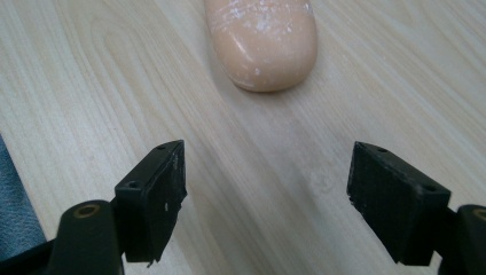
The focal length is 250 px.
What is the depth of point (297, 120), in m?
0.137
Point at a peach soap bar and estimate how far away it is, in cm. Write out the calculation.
Pixel: (261, 39)
Edge pixels: (213, 45), (316, 45)
Size in the image = 316 − 213 = 103 px
Actual size ≈ 5.3 cm
Depth = focal length × actual size ÷ size in the image = 250 × 5.3 ÷ 103 = 12.9 cm
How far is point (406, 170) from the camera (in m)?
0.073
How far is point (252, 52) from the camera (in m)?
0.120
